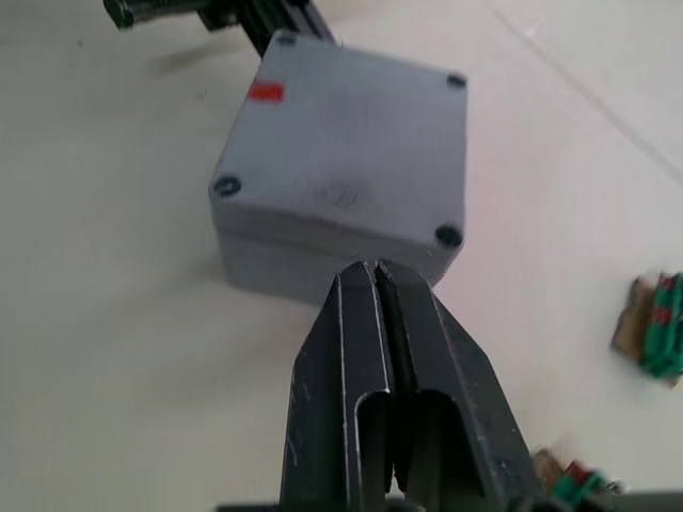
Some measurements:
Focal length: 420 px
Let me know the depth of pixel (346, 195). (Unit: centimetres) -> about 11.8 centimetres
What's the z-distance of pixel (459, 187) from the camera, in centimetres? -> about 12.7 centimetres
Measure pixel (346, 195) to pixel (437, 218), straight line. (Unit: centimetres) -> about 2.6 centimetres
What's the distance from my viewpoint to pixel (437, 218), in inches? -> about 4.7 inches
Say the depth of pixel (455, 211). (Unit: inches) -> about 4.8 inches
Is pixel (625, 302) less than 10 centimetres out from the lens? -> no
